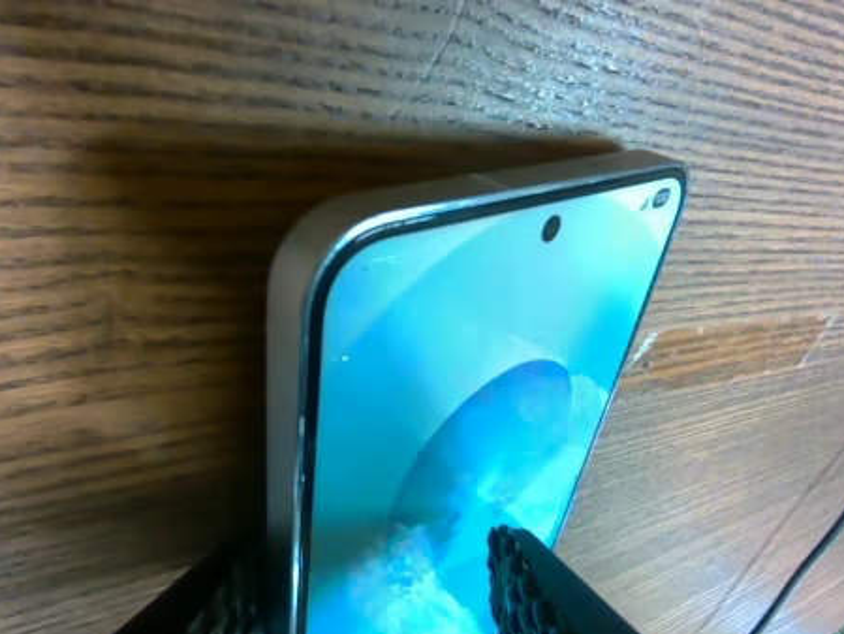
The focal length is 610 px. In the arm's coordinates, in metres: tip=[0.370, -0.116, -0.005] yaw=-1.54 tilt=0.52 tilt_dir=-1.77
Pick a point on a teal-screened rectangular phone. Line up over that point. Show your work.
Teal-screened rectangular phone: pixel (482, 450)
Spot straight below the gripper: (382, 555)
Gap right in the image: about 0.016 m
Gap up in the image: about 0.017 m
Image right, in the arm's axes = (cos(yaw), sin(yaw)) = (cos(-1.54), sin(-1.54)) = (0.031, -1.000)
Image up, in the arm's axes = (-sin(yaw), cos(yaw)) = (1.000, 0.031)
Move = gap right * image right + gap up * image up = 0.016 * (0.031, -1.000) + 0.017 * (1.000, 0.031) = (0.017, -0.015) m
Goal = tip + move = (0.370, -0.116) + (0.017, -0.015) = (0.387, -0.131) m
Distance to move = sqrt(0.017^2 + (-0.015)^2) = 0.023 m
Lined up to begin with (within 0.02 m)? 0.023 >= 0.02, so no
